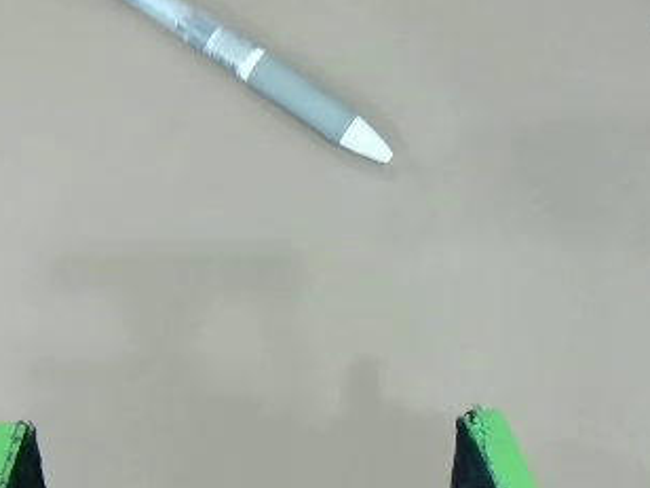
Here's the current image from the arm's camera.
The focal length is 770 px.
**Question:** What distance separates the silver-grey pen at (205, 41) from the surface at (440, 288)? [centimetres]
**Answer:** 10.6

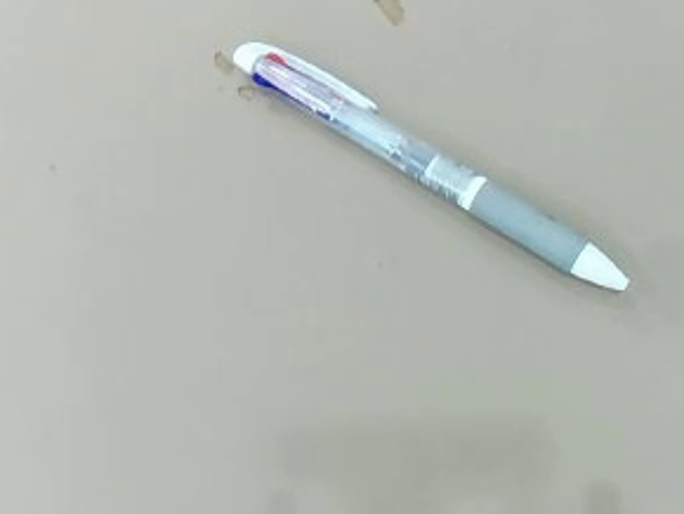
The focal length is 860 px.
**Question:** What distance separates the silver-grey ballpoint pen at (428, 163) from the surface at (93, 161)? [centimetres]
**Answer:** 11.7

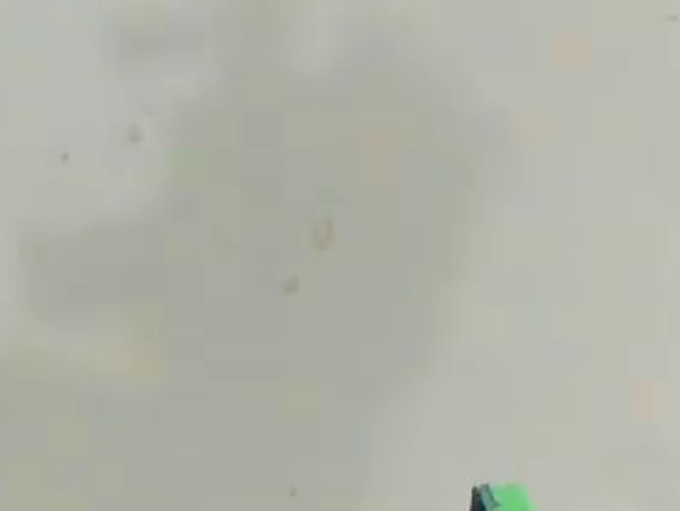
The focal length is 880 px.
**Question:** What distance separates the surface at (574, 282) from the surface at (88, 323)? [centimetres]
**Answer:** 19.5

